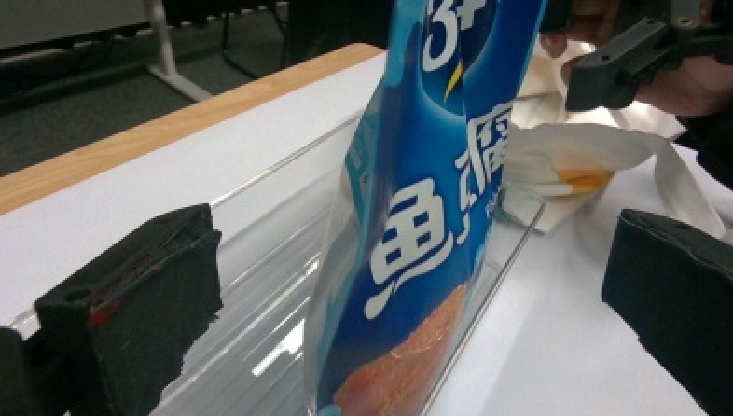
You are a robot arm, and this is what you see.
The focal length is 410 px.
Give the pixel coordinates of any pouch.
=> column 426, row 228
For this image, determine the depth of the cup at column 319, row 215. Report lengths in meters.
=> Cup not visible.
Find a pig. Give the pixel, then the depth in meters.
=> Pig not visible.
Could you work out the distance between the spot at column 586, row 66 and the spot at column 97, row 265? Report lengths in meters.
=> 0.17
